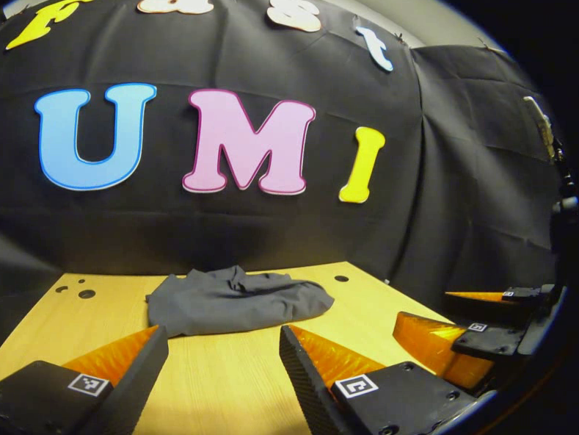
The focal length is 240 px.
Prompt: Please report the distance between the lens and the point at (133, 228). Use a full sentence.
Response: The depth of the point at (133, 228) is 0.533 metres.

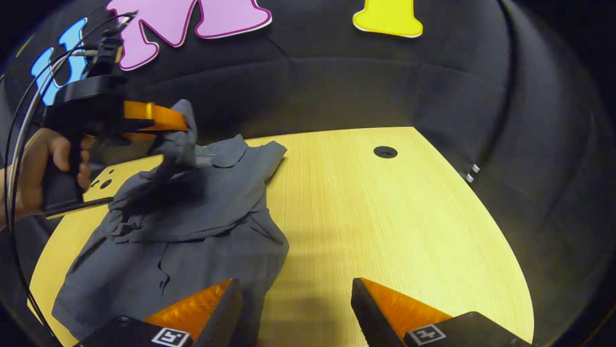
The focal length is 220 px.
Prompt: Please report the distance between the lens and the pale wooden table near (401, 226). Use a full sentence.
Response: The depth of the pale wooden table near (401, 226) is 0.300 metres.

